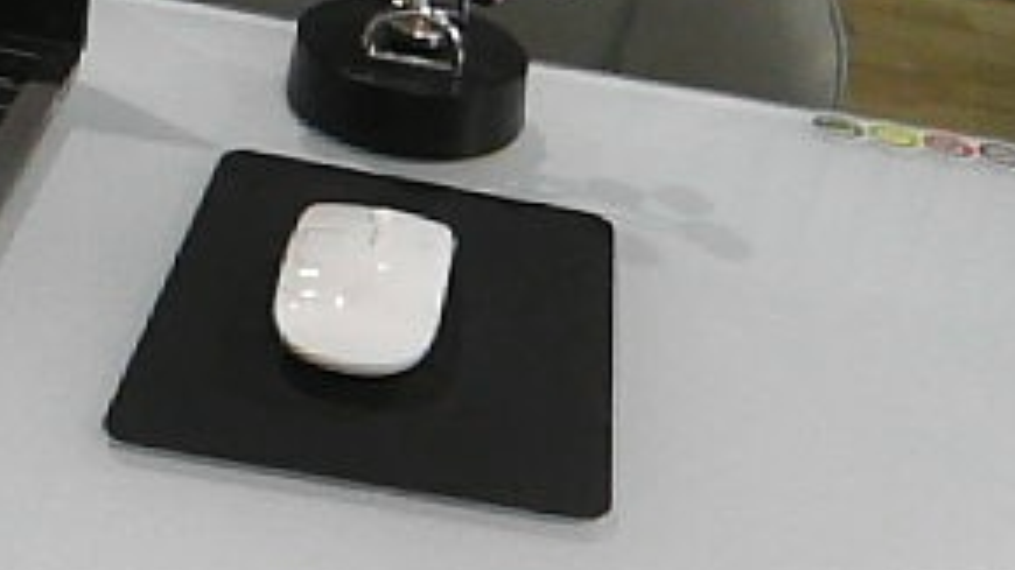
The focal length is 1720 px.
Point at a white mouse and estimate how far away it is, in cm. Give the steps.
Pixel: (362, 281)
Opposite edges: (282, 273), (443, 306)
Size in the image = √((443 − 282)² + (306 − 273)²) = 164 px
Real size ≈ 5.7 cm
Distance from the camera = focal length × real size ÷ size in the image = 1720 × 5.7 ÷ 164 = 59.8 cm
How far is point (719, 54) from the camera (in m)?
0.919
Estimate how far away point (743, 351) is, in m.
0.657
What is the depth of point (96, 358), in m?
0.577
